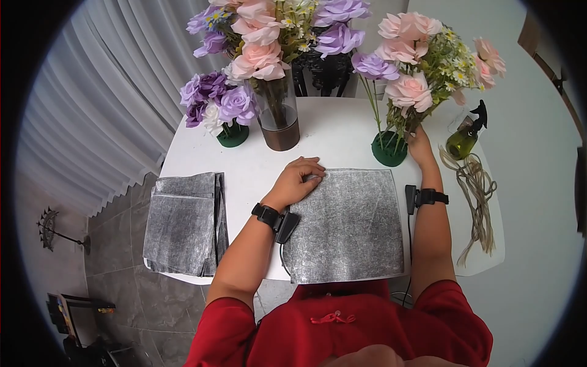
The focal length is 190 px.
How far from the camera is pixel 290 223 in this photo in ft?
1.308

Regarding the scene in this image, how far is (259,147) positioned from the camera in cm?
50.8

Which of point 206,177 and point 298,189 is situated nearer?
point 298,189

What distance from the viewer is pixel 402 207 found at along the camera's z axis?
0.416 m

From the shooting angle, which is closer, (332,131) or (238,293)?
(238,293)

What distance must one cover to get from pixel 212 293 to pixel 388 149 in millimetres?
516

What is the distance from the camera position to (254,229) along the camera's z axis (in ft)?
1.189

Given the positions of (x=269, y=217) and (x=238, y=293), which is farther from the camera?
(x=269, y=217)

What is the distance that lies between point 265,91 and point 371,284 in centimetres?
55.2

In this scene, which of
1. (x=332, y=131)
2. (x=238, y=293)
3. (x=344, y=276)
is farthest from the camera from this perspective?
(x=332, y=131)

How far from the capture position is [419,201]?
378 millimetres

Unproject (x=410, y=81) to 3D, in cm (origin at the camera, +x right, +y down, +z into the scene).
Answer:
(17.6, -17.6, 23.1)

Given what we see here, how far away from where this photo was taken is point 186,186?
1.537 feet

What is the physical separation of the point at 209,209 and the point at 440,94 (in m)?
0.553

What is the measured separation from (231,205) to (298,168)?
200 mm

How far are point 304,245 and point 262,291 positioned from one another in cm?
83.6

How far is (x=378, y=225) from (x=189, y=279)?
19.06 inches

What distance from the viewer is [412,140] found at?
1.240ft

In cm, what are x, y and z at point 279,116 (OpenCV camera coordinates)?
(-5.5, -17.2, 41.9)

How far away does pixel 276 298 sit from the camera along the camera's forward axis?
39.92 inches

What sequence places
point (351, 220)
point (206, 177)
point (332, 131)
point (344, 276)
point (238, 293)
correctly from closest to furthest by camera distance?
point (238, 293)
point (344, 276)
point (351, 220)
point (206, 177)
point (332, 131)

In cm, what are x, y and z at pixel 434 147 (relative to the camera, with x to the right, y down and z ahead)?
(42.1, -13.5, 48.2)

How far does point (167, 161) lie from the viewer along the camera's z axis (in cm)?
52.4
